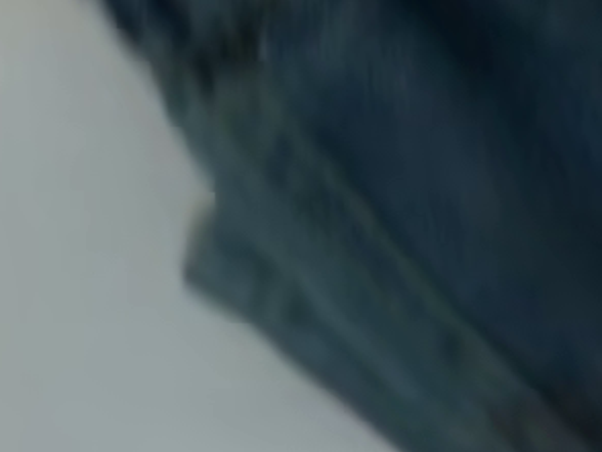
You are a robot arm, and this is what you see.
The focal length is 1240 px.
Camera distance of the point at (x=62, y=313) in inches?
It's 9.7 inches away.
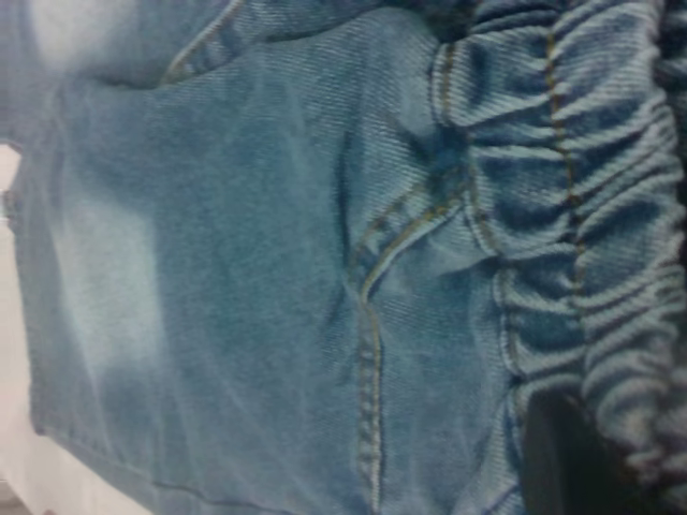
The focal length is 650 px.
Camera distance of the point at (x=676, y=191) in inches?
It's 4.4 inches away.
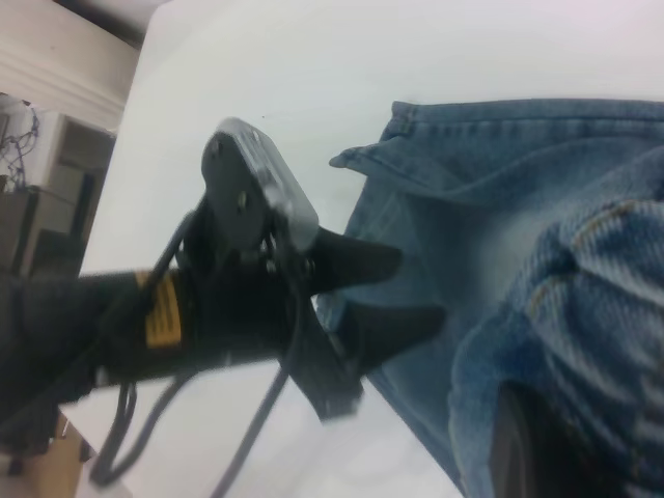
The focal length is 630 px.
Camera distance of the point at (x=372, y=448) in inches?
It's 16.8 inches away.
